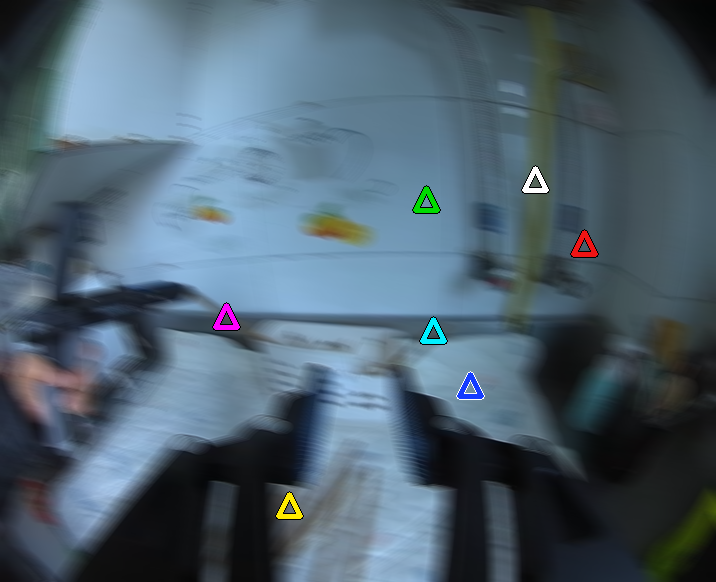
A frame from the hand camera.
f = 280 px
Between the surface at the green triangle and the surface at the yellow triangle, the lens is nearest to the surface at the yellow triangle.
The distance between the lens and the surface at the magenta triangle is 20.4 inches.
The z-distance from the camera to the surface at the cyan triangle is 17.7 inches.
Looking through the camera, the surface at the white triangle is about 11.6 inches away.
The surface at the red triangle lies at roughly 13.9 inches from the camera.
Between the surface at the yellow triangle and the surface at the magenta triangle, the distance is 15.1 inches.
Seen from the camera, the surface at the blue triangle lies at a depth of 17.4 inches.
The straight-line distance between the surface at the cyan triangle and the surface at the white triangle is 11.5 inches.
